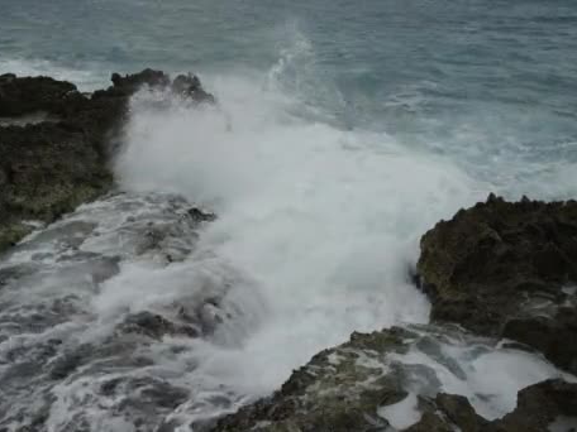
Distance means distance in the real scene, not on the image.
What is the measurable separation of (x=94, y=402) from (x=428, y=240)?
5.85m

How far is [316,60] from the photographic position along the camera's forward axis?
24.3 metres

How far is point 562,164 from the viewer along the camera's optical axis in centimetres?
1467

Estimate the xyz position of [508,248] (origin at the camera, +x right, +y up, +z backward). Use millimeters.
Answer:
(3296, -484, -8746)

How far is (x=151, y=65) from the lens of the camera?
78.7ft

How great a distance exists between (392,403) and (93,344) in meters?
4.08

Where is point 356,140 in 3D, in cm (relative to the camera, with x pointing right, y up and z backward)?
(187, 208, -1614)

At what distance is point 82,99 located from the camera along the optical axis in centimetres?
1445

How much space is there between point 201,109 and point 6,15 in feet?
80.2

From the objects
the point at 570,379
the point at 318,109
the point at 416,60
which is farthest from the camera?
the point at 416,60

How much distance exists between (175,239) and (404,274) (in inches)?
166

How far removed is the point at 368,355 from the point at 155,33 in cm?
2605

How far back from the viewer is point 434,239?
9849 millimetres

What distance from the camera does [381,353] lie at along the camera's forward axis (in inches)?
291

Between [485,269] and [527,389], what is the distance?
270 cm

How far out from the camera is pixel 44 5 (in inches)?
1440

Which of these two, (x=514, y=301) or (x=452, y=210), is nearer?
(x=514, y=301)

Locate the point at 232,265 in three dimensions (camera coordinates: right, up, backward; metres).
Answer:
(-0.99, -0.88, -10.29)

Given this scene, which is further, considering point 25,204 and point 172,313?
point 25,204

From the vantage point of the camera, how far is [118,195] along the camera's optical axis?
12078 mm

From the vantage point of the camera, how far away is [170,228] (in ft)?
36.2

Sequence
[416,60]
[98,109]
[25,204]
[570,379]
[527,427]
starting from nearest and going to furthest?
[527,427] < [570,379] < [25,204] < [98,109] < [416,60]

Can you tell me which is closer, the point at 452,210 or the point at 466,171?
the point at 452,210
